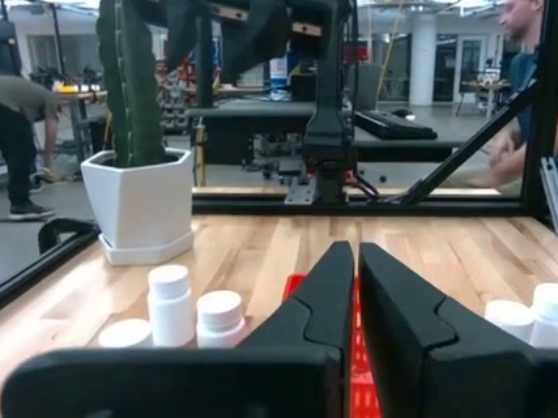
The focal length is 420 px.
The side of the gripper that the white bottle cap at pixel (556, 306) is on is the right.
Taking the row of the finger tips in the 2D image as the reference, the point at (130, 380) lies below it.
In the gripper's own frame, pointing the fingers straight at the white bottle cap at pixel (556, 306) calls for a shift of 14.7 centimetres right and 11.4 centimetres down.
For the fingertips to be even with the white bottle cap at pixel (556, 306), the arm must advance 13.8 centimetres.
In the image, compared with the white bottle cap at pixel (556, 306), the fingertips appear higher.
